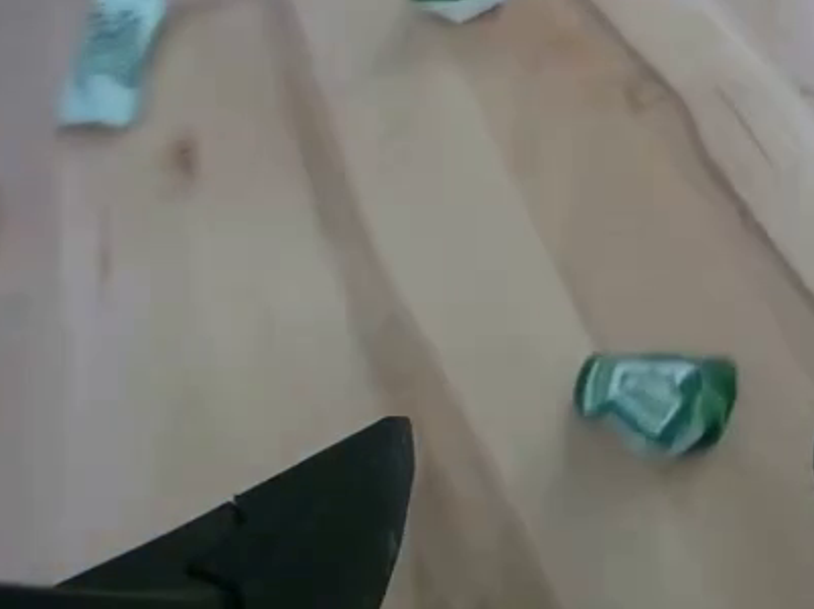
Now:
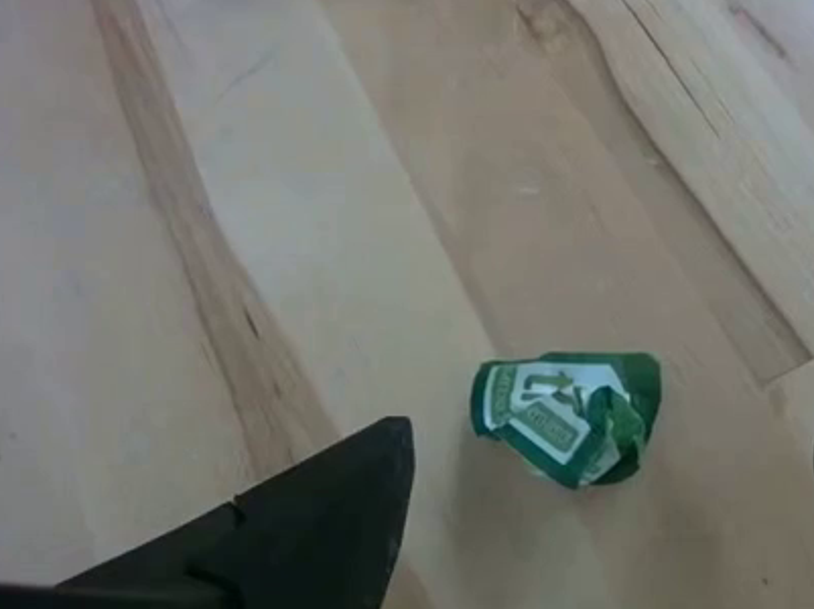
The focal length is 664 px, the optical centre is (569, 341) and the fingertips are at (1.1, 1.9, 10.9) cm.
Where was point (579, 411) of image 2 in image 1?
[673, 389]
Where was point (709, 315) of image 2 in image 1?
[779, 331]
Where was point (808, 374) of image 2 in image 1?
out of view
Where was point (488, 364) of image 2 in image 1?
[592, 358]
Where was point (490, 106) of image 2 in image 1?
[597, 160]
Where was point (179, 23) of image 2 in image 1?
[342, 91]
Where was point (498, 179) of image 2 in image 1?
[602, 218]
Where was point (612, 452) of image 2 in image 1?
[699, 427]
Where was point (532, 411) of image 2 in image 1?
[635, 388]
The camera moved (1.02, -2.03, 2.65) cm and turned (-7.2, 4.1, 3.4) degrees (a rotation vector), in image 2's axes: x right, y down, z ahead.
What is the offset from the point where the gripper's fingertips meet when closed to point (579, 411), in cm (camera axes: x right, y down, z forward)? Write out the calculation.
Same point in image 1: (673, 389)
Lens distortion: small
Without the rotation = (673, 389) rotated by (7.2, -4.1, -3.4) degrees = (625, 301)
Parallax in y = 301 - 411 = -110 px
Pixels from centre = 301 - 341 = -40 px
Depth = (focal length * move down - pixels from centre * move ahead) / parallax = (664 * (-2.03) - (-40) * 2.65) / (-110) = (-1347.92 - (-106)) / (-110) = -1241.92 / (-110) = 11.3 cm
Right of the camera = (x - centre x) * depth / focal length = (579 - 569) * 11.3 / 664 = 0.2 cm
Down from the camera = (y - centre y) * depth / focal length = (411 - 341) * 11.3 / 664 = 1.2 cm
From the fingertips = (right, down, depth) - fingertips = (0.2, 1.2, 11.3) - (1.1, 1.9, 10.9) = (-0.9, -0.7, 0.4) cm
Between the fingers? maybe
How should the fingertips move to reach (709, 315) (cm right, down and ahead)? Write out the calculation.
Same point in image 1: (779, 331)
Lens distortion: small
Without the rotation = (779, 331) rotated by (7.2, -4.1, -3.4) degrees = (726, 237)
Parallax in y = 237 - 315 = -78 px
Pixels from centre = 237 - 341 = -104 px
Depth = (focal length * move down - pixels from centre * move ahead) / parallax = (664 * (-2.03) - (-104) * 2.65) / (-78) = (-1347.92 - (-275.6)) / (-78) = -1072.32 / (-78) = 13.7 cm
Right of the camera = (x - centre x) * depth / focal length = (709 - 569) * 13.7 / 664 = 2.9 cm
Down from the camera = (y - centre y) * depth / focal length = (315 - 341) * 13.7 / 664 = -0.5 cm
From the fingertips = (right, down, depth) - fingertips = (2.9, -0.5, 13.7) - (1.1, 1.9, 10.9) = (1.8, -2.4, 2.8) cm
Between the fingers? no
